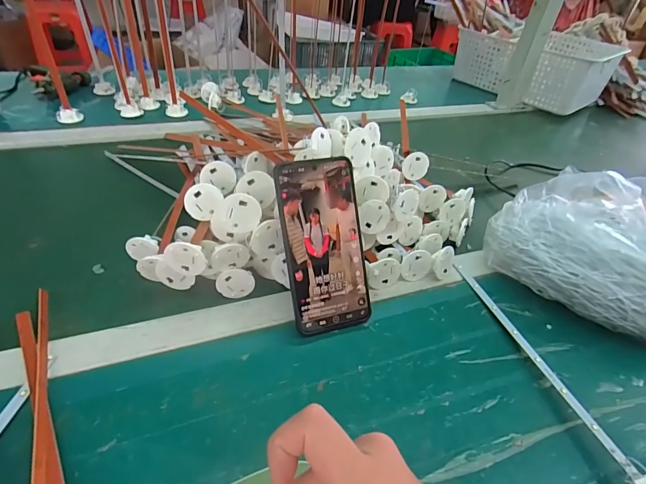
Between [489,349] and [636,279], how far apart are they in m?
0.168

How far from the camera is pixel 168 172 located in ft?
1.958

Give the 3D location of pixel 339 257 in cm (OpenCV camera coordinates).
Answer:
(1.6, 1.5, 37.3)

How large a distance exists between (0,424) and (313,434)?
262 millimetres

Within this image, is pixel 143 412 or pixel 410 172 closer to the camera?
pixel 143 412

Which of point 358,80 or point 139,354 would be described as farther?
point 358,80

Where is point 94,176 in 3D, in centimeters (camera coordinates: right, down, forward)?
(-35.2, -10.0, 59.1)

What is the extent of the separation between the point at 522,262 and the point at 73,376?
0.455 m

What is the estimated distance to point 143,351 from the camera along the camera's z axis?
1.122 feet

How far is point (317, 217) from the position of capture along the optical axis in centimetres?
36.4

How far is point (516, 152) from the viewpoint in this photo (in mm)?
774

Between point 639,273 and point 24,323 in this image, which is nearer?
point 24,323

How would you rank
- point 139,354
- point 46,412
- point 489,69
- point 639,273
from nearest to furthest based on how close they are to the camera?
1. point 46,412
2. point 139,354
3. point 639,273
4. point 489,69

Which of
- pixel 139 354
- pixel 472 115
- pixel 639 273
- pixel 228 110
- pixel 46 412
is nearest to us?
pixel 46 412

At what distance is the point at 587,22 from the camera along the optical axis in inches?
47.65

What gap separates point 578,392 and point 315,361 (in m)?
0.246

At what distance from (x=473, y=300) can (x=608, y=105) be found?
0.964 metres

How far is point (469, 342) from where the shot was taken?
15.11 inches

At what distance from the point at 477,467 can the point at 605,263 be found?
0.250 metres

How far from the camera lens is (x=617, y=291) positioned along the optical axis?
0.382 m

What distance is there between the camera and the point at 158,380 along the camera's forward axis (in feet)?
1.065

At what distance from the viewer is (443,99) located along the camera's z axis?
113.3 cm

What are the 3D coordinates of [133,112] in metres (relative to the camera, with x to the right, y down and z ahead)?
(-0.351, -0.240, 0.709)
